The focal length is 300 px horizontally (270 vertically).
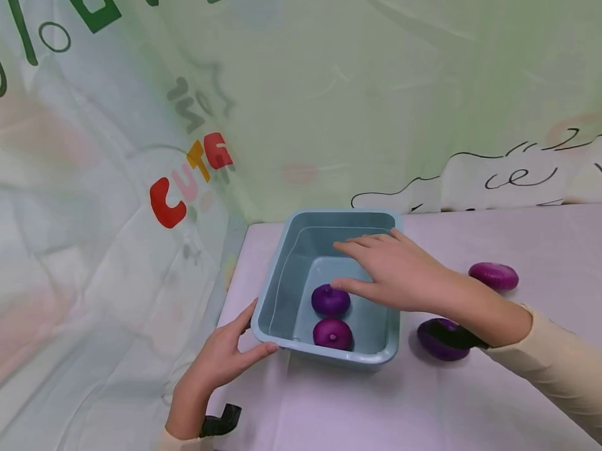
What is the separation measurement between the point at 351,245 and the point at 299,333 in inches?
12.61

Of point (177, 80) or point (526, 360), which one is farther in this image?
point (177, 80)

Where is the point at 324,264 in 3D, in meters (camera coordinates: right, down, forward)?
(0.057, 0.109, 0.760)

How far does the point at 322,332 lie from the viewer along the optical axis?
577 millimetres

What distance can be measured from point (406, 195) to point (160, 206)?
0.575 meters

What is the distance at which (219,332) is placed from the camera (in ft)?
1.558

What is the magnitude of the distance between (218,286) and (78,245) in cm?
39.8

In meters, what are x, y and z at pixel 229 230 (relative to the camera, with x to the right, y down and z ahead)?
(-0.189, 0.015, 0.779)

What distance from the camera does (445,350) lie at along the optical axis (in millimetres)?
539

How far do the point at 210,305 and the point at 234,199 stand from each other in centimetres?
31.3

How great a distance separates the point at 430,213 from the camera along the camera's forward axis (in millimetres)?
807

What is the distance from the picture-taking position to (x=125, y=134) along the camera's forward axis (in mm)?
466

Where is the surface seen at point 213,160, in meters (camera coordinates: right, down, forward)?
(-0.213, -0.175, 0.709)

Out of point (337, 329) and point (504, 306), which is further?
point (337, 329)

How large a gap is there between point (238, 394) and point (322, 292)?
27.9 cm

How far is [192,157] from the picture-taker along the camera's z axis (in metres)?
0.625

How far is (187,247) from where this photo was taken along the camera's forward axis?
606 mm

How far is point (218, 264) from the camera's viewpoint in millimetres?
714

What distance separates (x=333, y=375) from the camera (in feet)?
1.923

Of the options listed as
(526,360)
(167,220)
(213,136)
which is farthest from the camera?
(213,136)

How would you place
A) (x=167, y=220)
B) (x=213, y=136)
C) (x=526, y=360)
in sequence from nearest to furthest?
(x=526, y=360) → (x=167, y=220) → (x=213, y=136)

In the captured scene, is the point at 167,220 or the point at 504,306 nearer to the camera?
the point at 504,306

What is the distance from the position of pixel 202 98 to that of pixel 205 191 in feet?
0.704
